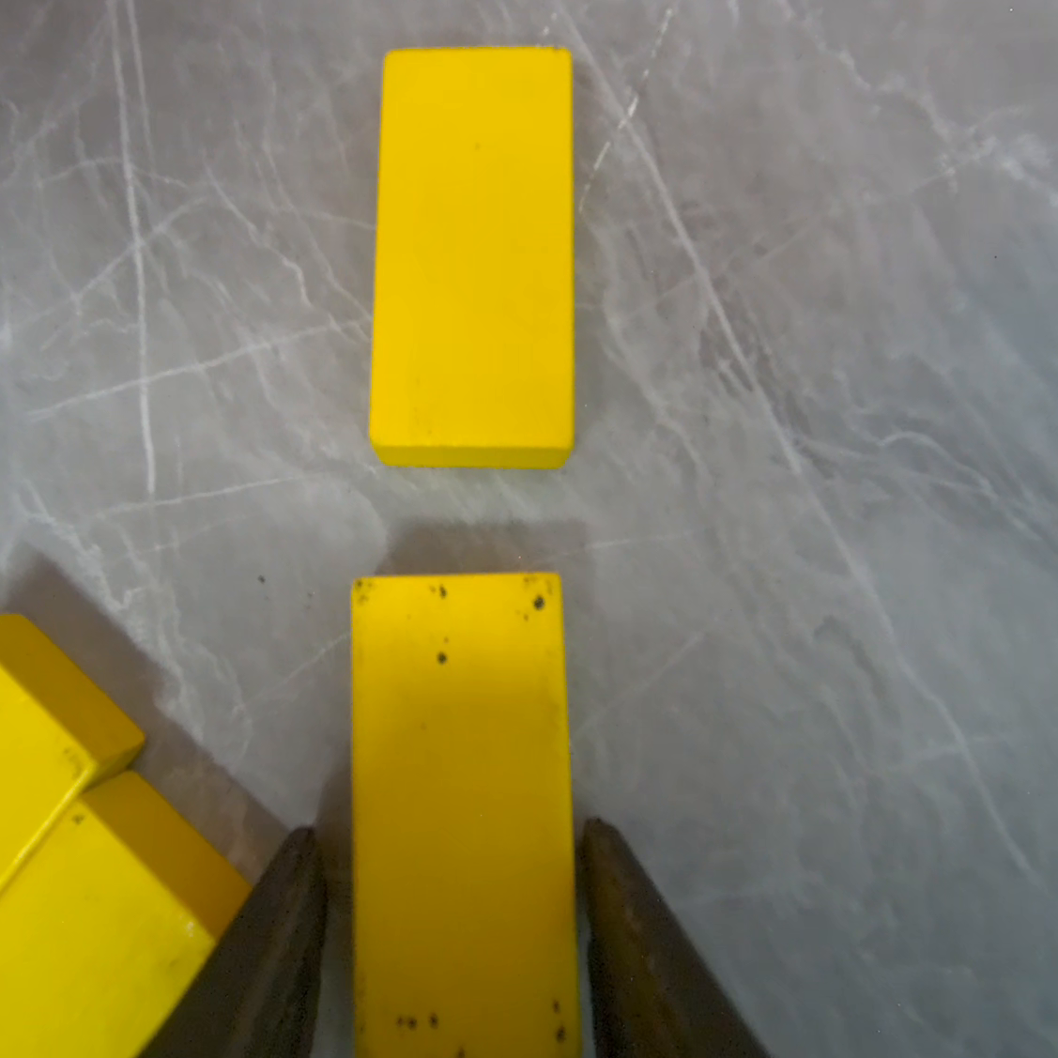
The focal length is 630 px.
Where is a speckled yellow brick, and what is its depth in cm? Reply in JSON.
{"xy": [458, 811], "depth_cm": 9.1}
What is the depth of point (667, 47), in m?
0.117
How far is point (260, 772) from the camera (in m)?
0.102
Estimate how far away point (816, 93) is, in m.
0.115
